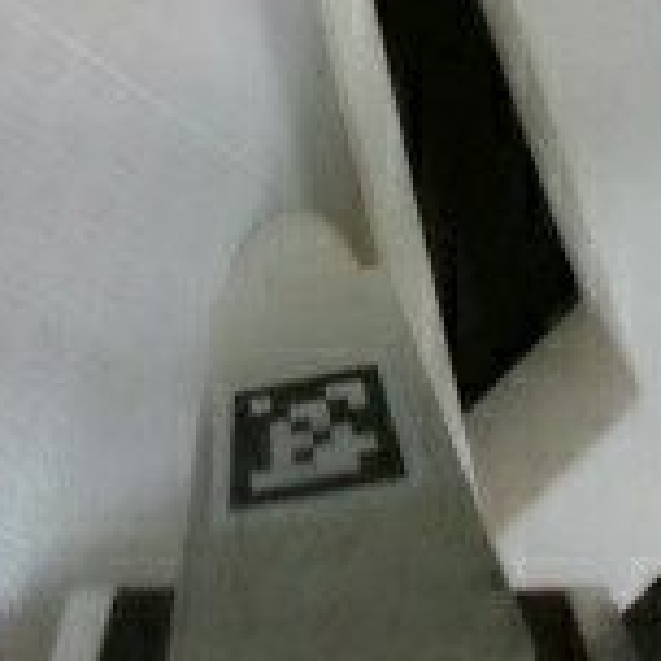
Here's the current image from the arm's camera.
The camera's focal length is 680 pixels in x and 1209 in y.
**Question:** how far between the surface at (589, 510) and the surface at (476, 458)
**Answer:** 0.8 in

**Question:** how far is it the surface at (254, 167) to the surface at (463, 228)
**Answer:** 1.8 in

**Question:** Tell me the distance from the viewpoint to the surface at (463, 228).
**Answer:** 5.5 in

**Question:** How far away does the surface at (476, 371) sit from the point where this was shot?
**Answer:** 5.7 in

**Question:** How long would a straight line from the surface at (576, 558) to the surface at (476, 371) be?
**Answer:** 1.1 in

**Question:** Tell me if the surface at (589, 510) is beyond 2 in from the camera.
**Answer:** Yes

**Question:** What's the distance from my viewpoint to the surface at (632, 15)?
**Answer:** 4.3 in

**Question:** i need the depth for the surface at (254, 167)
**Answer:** 4.6 in

